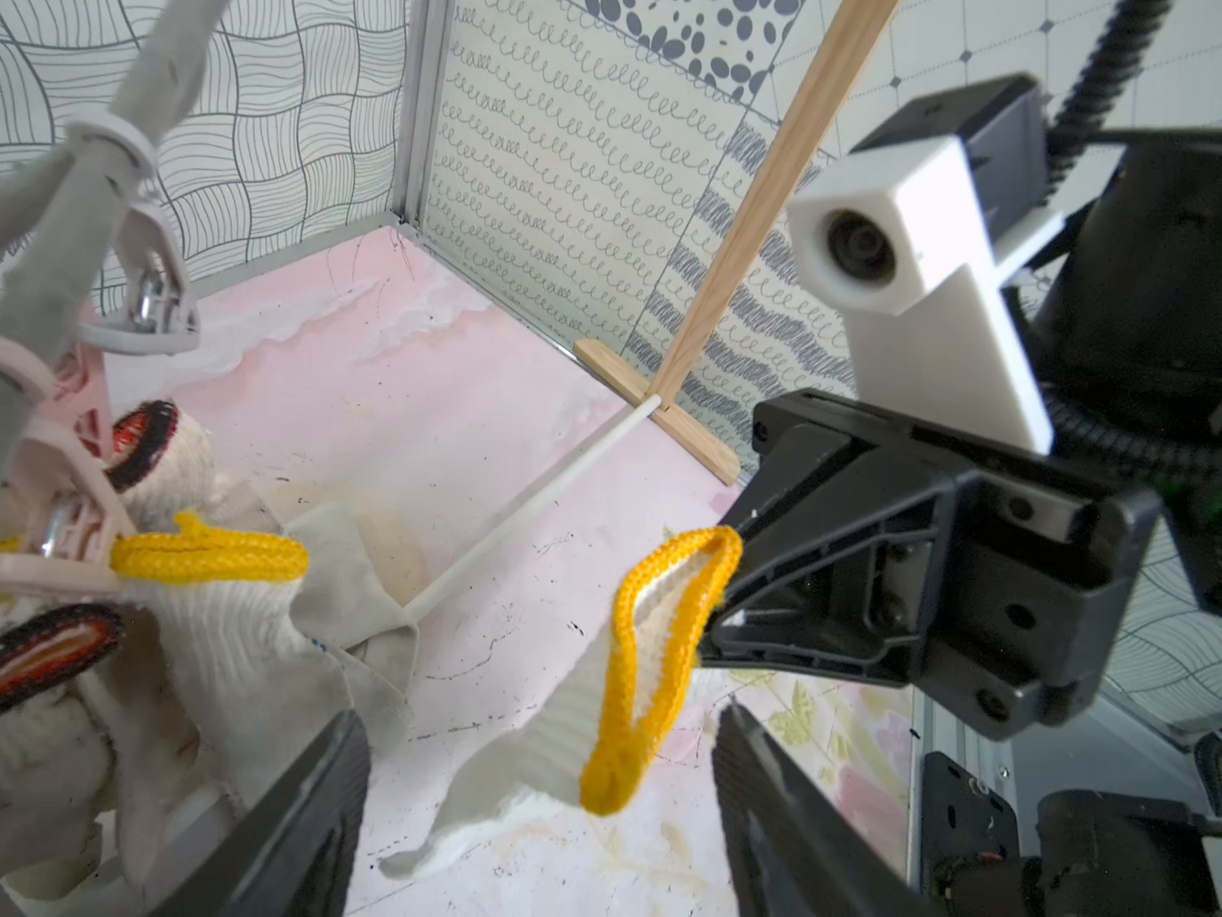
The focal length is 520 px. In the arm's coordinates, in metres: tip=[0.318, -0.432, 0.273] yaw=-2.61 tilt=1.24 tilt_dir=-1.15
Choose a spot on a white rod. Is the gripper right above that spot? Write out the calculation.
White rod: pixel (451, 581)
Going straight down, the gripper lands at: (404, 884)
Error right in the image ≈ 0.004 m
Error up in the image ≈ 0.157 m
Image right, in the arm's axes = (cos(yaw), sin(yaw)) = (cos(-2.61), sin(-2.61)) = (-0.862, -0.507)
Image up, in the arm's axes = (-sin(yaw), cos(yaw)) = (0.507, -0.862)
Move = error right * image right + error up * image up = 0.004 * (-0.862, -0.507) + 0.157 * (0.507, -0.862) = (0.076, -0.137) m
Goal = tip + move = (0.318, -0.432) + (0.076, -0.137) = (0.394, -0.569) m
Distance to move = sqrt(0.076^2 + (-0.137)^2) = 0.157 m
Lined up (within 0.02 m)? 0.157 >= 0.02, so no
